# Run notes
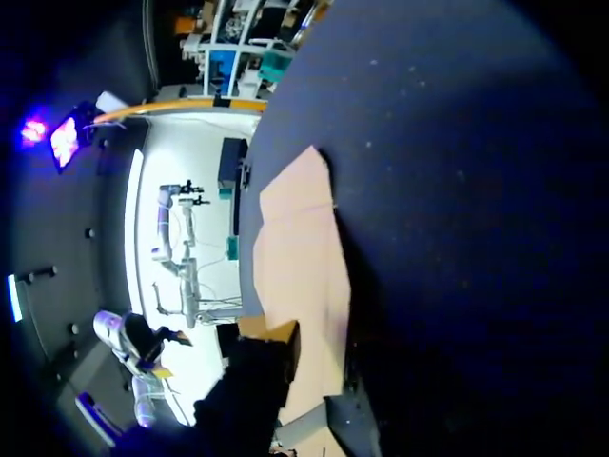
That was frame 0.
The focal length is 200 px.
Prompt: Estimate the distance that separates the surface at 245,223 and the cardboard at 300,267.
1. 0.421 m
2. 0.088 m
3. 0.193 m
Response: 1. 0.421 m

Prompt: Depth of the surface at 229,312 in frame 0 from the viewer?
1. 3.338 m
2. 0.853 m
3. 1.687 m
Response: 3. 1.687 m

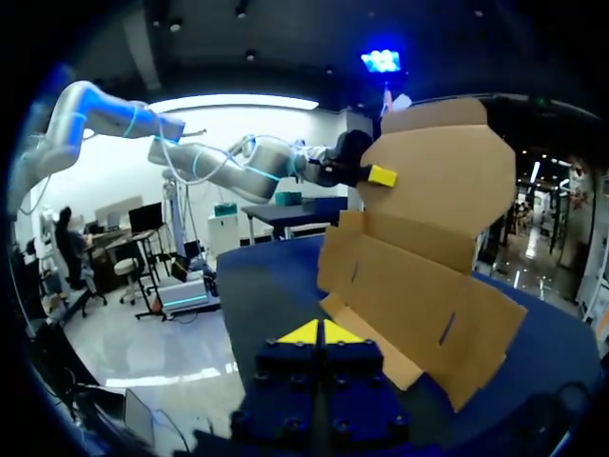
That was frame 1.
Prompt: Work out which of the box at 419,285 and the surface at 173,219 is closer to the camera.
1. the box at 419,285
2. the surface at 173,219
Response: 1. the box at 419,285

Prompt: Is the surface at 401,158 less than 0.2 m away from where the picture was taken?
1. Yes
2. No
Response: 2. No

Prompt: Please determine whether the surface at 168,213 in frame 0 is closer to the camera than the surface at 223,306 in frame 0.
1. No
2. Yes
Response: 2. Yes

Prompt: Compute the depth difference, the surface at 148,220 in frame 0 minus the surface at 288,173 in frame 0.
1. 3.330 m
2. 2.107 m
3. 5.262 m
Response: 2. 2.107 m

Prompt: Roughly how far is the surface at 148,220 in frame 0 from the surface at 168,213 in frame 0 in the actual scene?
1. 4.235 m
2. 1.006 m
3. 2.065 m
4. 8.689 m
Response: 3. 2.065 m

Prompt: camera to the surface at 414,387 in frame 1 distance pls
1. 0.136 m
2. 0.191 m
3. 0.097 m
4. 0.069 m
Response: 2. 0.191 m

